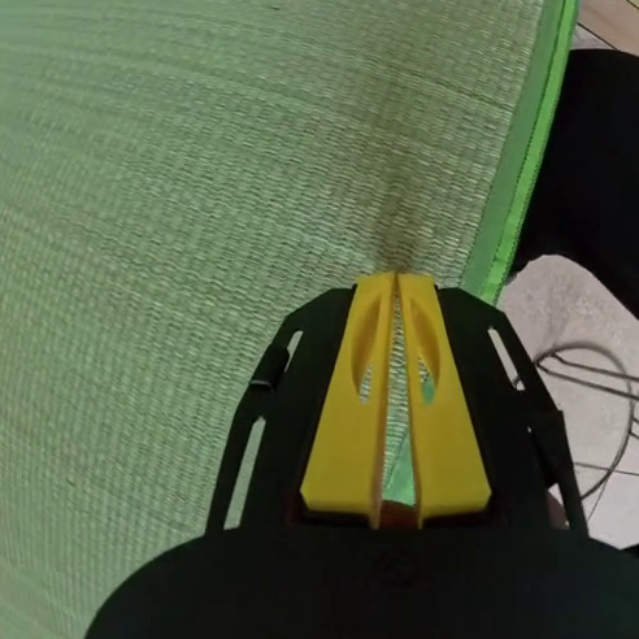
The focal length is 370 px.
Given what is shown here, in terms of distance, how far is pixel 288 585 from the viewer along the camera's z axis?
1.95 inches

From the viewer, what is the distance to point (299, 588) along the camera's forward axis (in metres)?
0.049

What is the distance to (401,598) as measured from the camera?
45mm

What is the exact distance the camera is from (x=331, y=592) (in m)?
0.048

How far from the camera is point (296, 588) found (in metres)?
0.049
